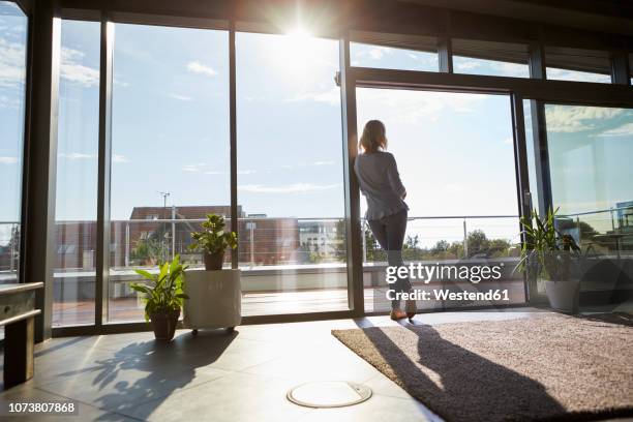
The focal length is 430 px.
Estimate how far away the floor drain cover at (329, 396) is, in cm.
160.7
